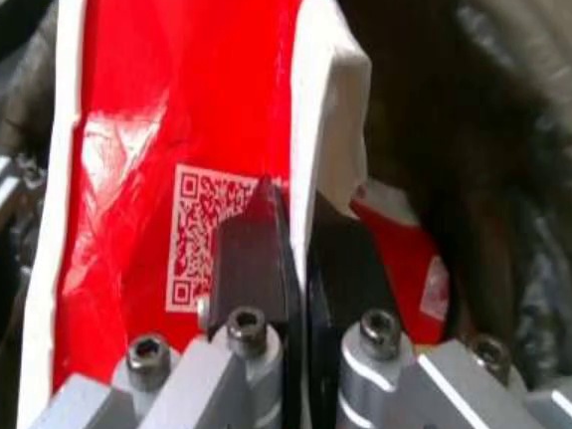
Prompt: If you stretched a string from the wrapper at (180, 138) straight to the spot at pixel (202, 212), how long would it be?
Response: 1.6cm

Prompt: What's the camera's distance to the spot at pixel (189, 199)?
Response: 13.1cm

Prompt: Check whether the distance from the camera to the wrapper at (180, 138) is below 5.6cm. (Y/N)
Response: N

Prompt: closest to cam between the spot at pixel (71, 315) and the spot at pixel (245, 78)?
Response: the spot at pixel (71, 315)

